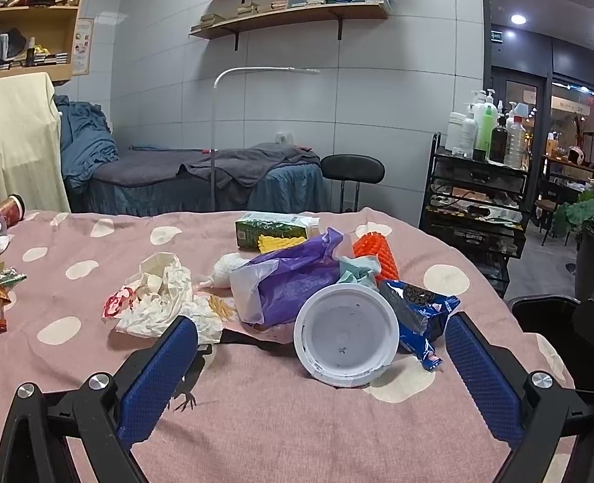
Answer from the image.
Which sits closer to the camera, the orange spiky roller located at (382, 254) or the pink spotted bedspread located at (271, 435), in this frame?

The pink spotted bedspread.

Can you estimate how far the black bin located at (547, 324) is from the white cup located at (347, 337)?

17.3in.

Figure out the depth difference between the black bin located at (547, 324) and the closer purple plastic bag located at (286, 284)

4.5in.

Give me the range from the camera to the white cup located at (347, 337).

11.9in.

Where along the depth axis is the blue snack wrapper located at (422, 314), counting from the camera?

10.8in.

